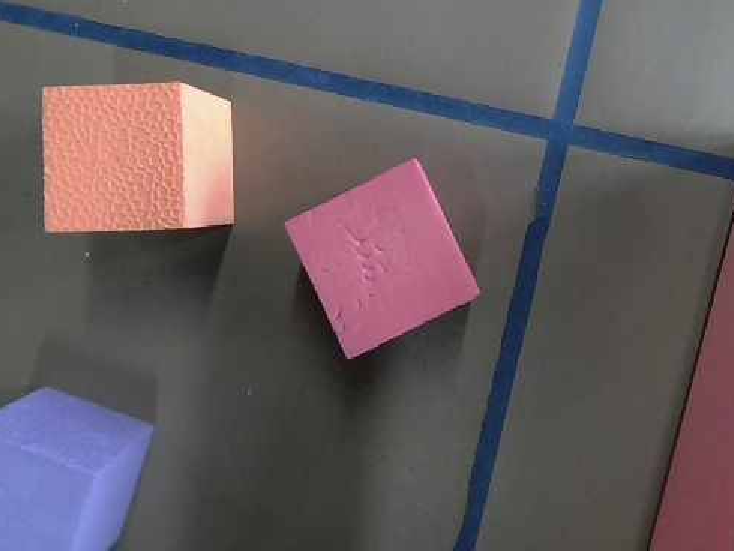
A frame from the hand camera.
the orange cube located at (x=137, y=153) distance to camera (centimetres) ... 28.2
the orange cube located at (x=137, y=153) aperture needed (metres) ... 0.081
